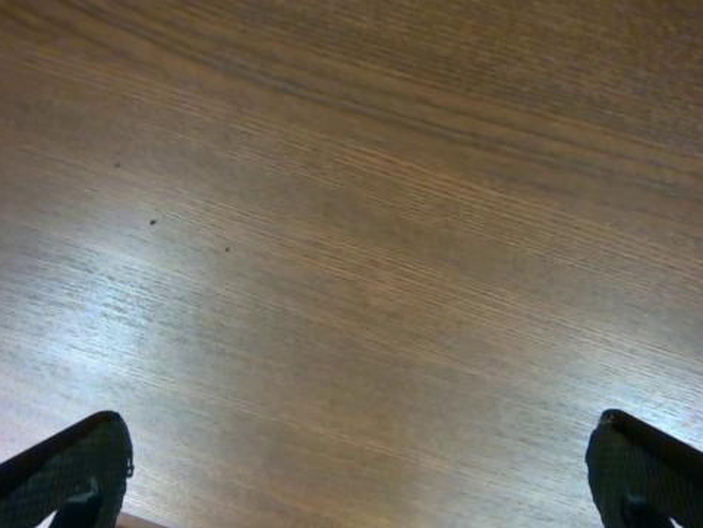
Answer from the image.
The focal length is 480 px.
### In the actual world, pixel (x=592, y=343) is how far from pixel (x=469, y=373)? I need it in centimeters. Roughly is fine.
6 centimeters.

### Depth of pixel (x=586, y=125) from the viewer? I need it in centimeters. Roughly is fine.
20 centimeters.

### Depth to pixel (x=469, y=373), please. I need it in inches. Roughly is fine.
10 inches.

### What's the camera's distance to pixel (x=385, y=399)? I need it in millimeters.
264 millimeters.

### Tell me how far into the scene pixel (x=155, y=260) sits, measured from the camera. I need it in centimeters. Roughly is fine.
26 centimeters.

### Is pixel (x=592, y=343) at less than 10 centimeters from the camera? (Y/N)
N.

